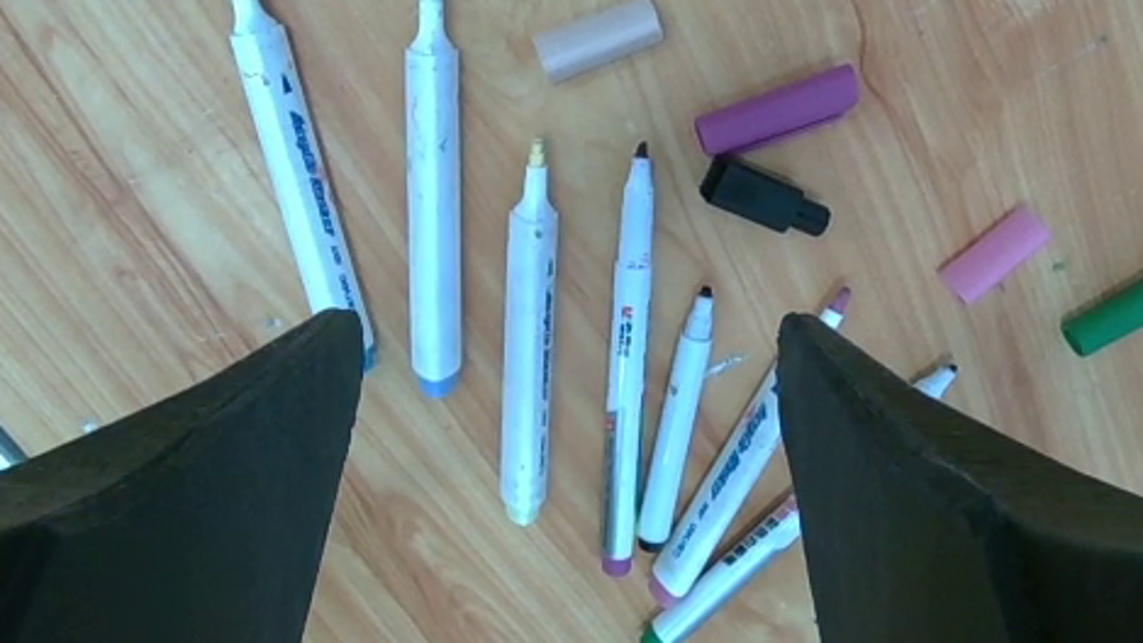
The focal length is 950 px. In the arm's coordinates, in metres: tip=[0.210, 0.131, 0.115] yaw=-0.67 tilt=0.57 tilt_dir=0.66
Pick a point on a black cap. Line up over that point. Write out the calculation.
Black cap: at (737, 186)
Spot straight below the gripper: (523, 172)
Error right in the image ~ 0.054 m
Error up in the image ~ -0.003 m
Image right, in the arm's axes = (cos(yaw), sin(yaw)) = (cos(-0.67), sin(-0.67)) = (0.784, -0.621)
Image up, in the arm's axes = (-sin(yaw), cos(yaw)) = (0.621, 0.784)
Move = error right * image right + error up * image up = 0.054 * (0.784, -0.621) + (-0.003) * (0.621, 0.784) = (0.040, -0.036) m
Goal = tip + move = (0.210, 0.131) + (0.040, -0.036) = (0.250, 0.095) m
Distance to move = sqrt(0.040**2 + (-0.036)**2) = 0.054 m
Already lined up (within 0.02 m)? 0.054 >= 0.02, so no
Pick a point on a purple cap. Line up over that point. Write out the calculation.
Purple cap: at (790, 110)
Spot straight below the gripper: (523, 172)
Error right in the image ~ 0.068 m
Error up in the image ~ 0.016 m
Image right, in the arm's axes = (cos(yaw), sin(yaw)) = (cos(-0.67), sin(-0.67)) = (0.784, -0.621)
Image up, in the arm's axes = (-sin(yaw), cos(yaw)) = (0.621, 0.784)
Move = error right * image right + error up * image up = 0.068 * (0.784, -0.621) + 0.016 * (0.621, 0.784) = (0.063, -0.030) m
Goal = tip + move = (0.210, 0.131) + (0.063, -0.030) = (0.273, 0.101) m
Distance to move = sqrt(0.063**2 + (-0.030)**2) = 0.070 m
Already lined up (within 0.02 m)? 0.070 >= 0.02, so no
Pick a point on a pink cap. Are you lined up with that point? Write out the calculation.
Pink cap: at (985, 264)
Spot straight below the gripper: (523, 172)
Error right in the image ~ 0.128 m
Error up in the image ~ -0.030 m
Image right, in the arm's axes = (cos(yaw), sin(yaw)) = (cos(-0.67), sin(-0.67)) = (0.784, -0.621)
Image up, in the arm's axes = (-sin(yaw), cos(yaw)) = (0.621, 0.784)
Move = error right * image right + error up * image up = 0.128 * (0.784, -0.621) + (-0.030) * (0.621, 0.784) = (0.082, -0.103) m
Goal = tip + move = (0.210, 0.131) + (0.082, -0.103) = (0.292, 0.028) m
Distance to move = sqrt(0.082**2 + (-0.103)**2) = 0.132 m
Lined up (within 0.02 m)? 0.132 >= 0.02, so no
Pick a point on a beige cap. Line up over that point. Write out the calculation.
Beige cap: at (617, 32)
Spot straight below the gripper: (523, 172)
Error right in the image ~ 0.023 m
Error up in the image ~ 0.035 m
Image right, in the arm's axes = (cos(yaw), sin(yaw)) = (cos(-0.67), sin(-0.67)) = (0.784, -0.621)
Image up, in the arm's axes = (-sin(yaw), cos(yaw)) = (0.621, 0.784)
Move = error right * image right + error up * image up = 0.023 * (0.784, -0.621) + 0.035 * (0.621, 0.784) = (0.040, 0.013) m
Goal = tip + move = (0.210, 0.131) + (0.040, 0.013) = (0.250, 0.144) m
Distance to move = sqrt(0.040**2 + 0.013**2) = 0.042 m
Already lined up (within 0.02 m)? 0.042 >= 0.02, so no
